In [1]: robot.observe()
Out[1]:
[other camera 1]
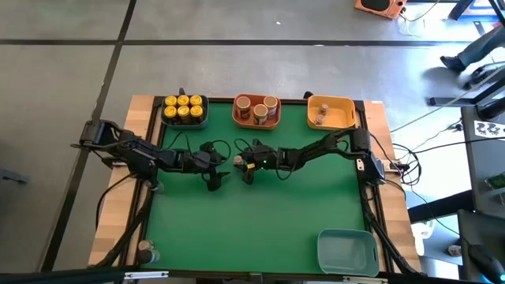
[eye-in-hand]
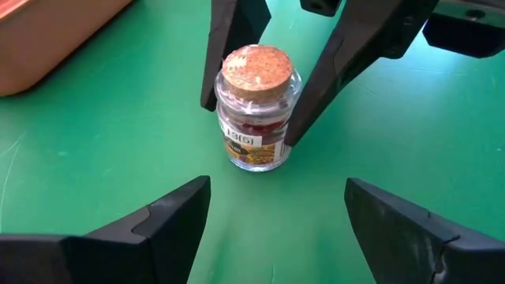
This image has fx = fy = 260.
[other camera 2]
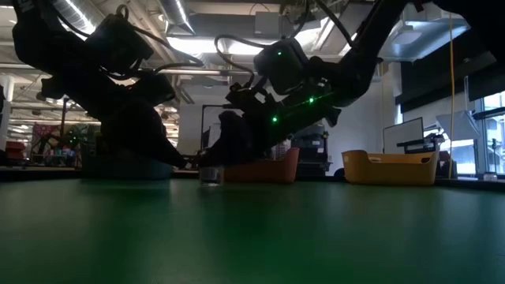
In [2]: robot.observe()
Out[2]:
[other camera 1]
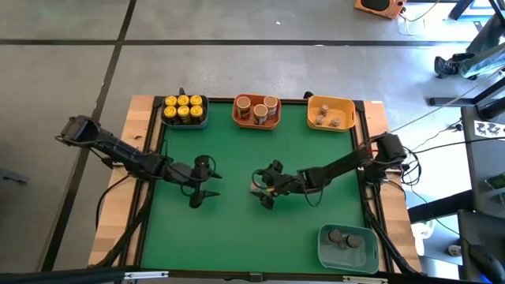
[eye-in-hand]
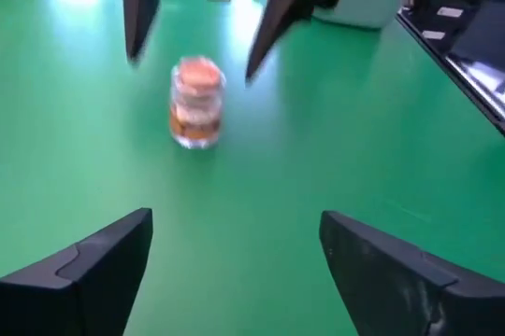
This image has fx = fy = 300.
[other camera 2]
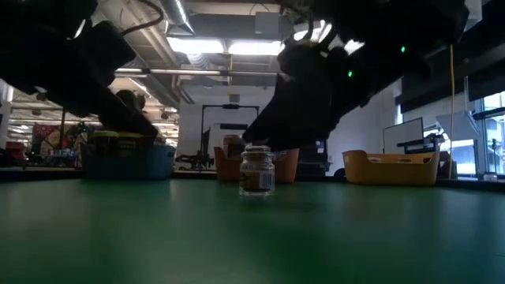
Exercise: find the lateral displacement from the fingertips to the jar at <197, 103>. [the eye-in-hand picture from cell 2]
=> Left: 0.7 inches
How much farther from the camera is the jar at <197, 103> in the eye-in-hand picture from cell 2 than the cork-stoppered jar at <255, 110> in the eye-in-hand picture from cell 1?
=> 4.1 inches
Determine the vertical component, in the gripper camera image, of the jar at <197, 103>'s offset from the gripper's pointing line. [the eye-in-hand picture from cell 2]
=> Up: 1.1 inches
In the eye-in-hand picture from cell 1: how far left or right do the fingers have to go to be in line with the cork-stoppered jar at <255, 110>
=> Left: 0.4 inches
